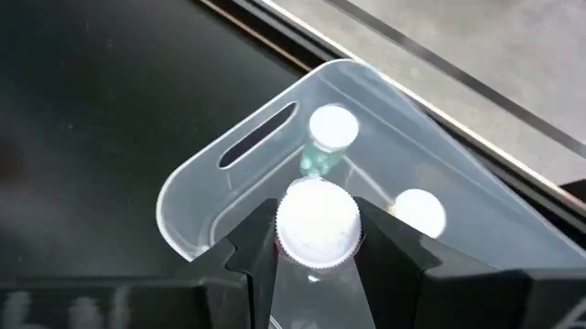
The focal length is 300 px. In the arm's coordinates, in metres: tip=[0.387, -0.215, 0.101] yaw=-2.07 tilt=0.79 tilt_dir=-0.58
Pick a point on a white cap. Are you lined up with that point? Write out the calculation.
White cap: pixel (318, 215)
Going straight down, the gripper lands at: (320, 212)
Error right in the picture ≈ -0.004 m
Error up in the picture ≈ -0.007 m
Picture right, in the arm's axes = (cos(yaw), sin(yaw)) = (cos(-2.07), sin(-2.07)) = (-0.479, -0.878)
Picture up, in the arm's axes = (-sin(yaw), cos(yaw)) = (0.878, -0.479)
Move = error right × picture right + error up × picture up = -0.004 × (-0.479, -0.878) + (-0.007) × (0.878, -0.479) = (-0.004, 0.007) m
New position = tip + move = (0.387, -0.215) + (-0.004, 0.007) = (0.383, -0.208) m
Length of the move = √((-0.004)² + 0.007²) = 0.008 m
Lined up (within 0.02 m)? 0.008 < 0.02, so yes
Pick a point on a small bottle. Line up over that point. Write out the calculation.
Small bottle: pixel (332, 120)
Going straight down, the gripper lands at: (320, 212)
Error right in the picture ≈ 0.015 m
Error up in the picture ≈ 0.062 m
Picture right, in the arm's axes = (cos(yaw), sin(yaw)) = (cos(-2.07), sin(-2.07)) = (-0.479, -0.878)
Picture up, in the arm's axes = (-sin(yaw), cos(yaw)) = (0.878, -0.479)
Move = error right × picture right + error up × picture up = 0.015 × (-0.479, -0.878) + 0.062 × (0.878, -0.479) = (0.047, -0.043) m
New position = tip + move = (0.387, -0.215) + (0.047, -0.043) = (0.434, -0.258) m
Length of the move = √(0.047² + (-0.043)²) = 0.064 m
Lined up to begin with (within 0.02 m)? 0.064 ≥ 0.02, so no
